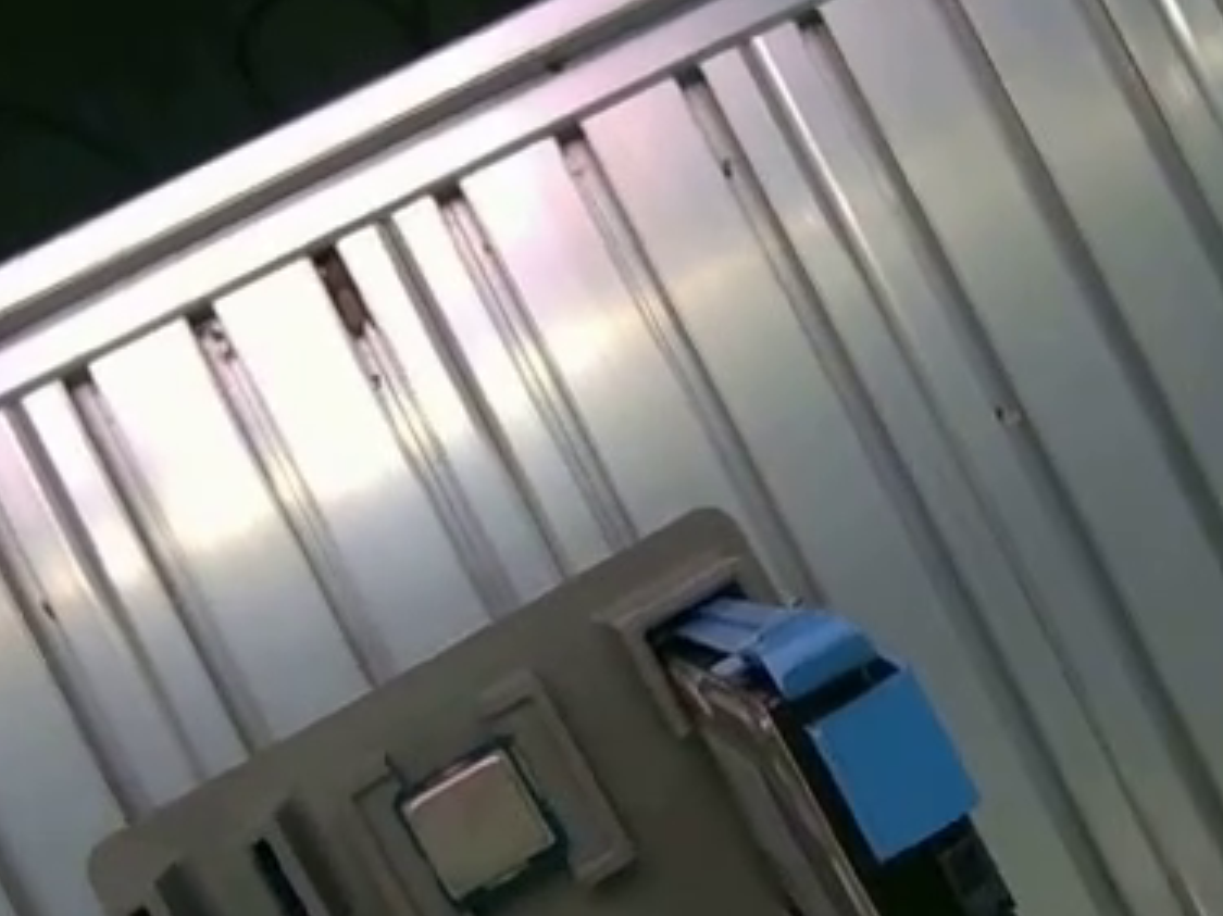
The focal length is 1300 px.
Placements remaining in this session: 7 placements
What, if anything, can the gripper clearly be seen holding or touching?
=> Nothing that can be clearly seen
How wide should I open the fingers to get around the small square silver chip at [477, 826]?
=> about 3.4 cm
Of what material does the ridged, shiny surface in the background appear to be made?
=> Metal, possibly aluminium
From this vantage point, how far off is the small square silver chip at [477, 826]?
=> about 35.1 cm
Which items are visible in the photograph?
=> The photograph shows a grey holder with a small square silver chip, a blue, black and metallic object, and a grooved silver surface.
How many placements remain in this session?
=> 7 placements
